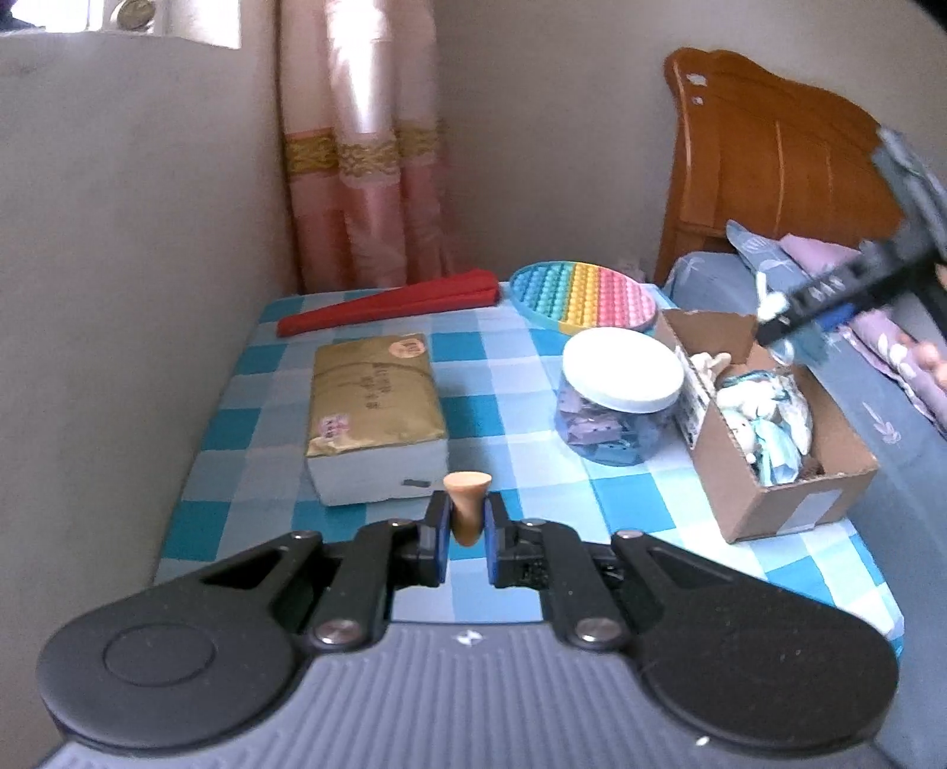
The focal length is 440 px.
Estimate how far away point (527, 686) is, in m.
0.048
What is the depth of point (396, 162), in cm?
53.9
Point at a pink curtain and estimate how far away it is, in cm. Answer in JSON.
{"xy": [361, 148], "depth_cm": 50.9}
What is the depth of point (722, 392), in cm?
36.3
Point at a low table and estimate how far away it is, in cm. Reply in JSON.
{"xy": [248, 426], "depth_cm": 37.2}
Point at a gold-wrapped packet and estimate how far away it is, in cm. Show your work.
Pixel: (376, 414)
Opposite edges: (307, 427), (441, 411)
Size in the image = √((441 - 307)² + (427 - 411)²) = 135 px
True size ≈ 9.2 cm
Depth = focal length × true size / size in the image = 440 × 9.2 / 135 = 30.0 cm
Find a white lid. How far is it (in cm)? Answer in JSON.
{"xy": [621, 378], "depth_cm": 31.5}
